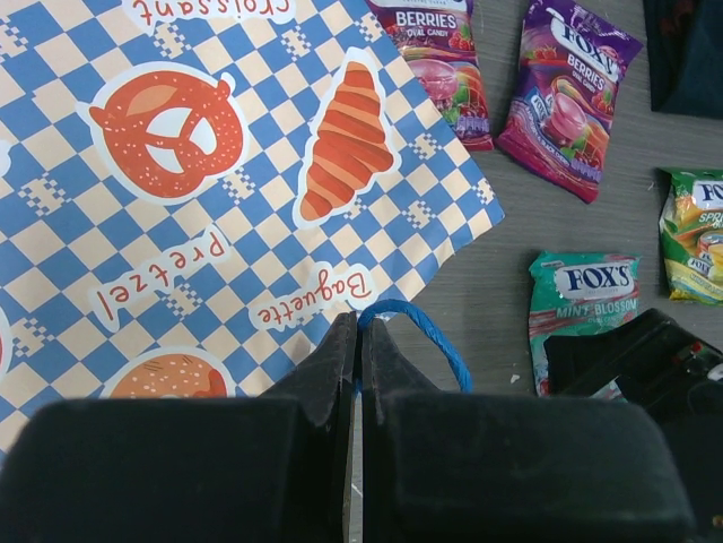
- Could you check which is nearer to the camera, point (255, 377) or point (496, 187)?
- point (255, 377)
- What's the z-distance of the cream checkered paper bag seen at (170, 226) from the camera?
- 17.1 cm
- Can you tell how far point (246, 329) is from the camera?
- 18.4 cm
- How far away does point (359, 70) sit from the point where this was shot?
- 20.0 cm
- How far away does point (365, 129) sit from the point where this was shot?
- 20.2 cm
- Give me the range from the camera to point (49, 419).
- 3.4 cm
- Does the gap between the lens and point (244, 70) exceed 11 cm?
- yep
